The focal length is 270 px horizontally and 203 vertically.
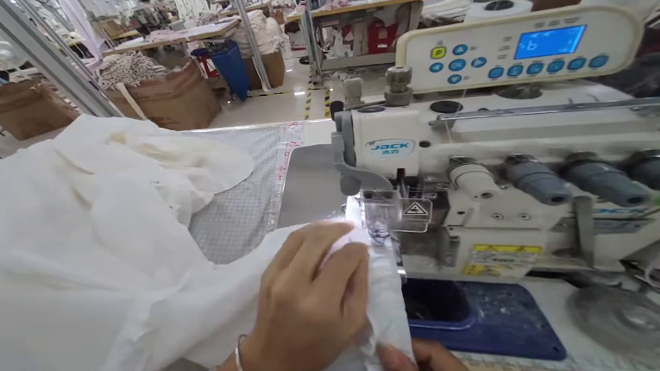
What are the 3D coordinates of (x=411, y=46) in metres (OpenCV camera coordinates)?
(0.066, -0.147, 0.212)

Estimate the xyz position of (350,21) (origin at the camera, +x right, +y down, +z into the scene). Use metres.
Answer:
(0.161, -1.560, 1.776)

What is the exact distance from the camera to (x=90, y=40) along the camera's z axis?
224.6 centimetres

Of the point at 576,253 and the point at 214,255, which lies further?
the point at 214,255

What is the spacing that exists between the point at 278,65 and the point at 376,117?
2.608m

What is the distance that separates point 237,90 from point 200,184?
1.910 metres

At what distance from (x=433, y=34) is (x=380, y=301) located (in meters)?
0.273

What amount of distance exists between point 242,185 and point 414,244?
30.0 cm

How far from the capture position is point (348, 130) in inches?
7.87

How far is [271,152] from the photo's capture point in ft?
1.747

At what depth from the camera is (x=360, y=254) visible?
22.0 centimetres

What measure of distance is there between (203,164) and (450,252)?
0.414m

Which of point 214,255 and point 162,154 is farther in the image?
point 162,154

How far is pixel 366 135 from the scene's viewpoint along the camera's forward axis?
0.661 ft

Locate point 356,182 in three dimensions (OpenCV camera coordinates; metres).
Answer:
(0.019, -0.004, 0.225)

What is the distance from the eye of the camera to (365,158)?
0.706 feet

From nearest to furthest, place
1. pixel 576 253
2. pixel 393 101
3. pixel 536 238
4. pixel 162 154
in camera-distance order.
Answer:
pixel 393 101, pixel 536 238, pixel 576 253, pixel 162 154

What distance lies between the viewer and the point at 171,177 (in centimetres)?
38.9

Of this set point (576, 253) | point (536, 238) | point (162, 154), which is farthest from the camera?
point (162, 154)

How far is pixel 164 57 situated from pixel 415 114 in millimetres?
2157

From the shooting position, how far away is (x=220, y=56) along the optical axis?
164.1cm

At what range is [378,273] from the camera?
248mm

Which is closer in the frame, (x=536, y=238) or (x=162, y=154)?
(x=536, y=238)
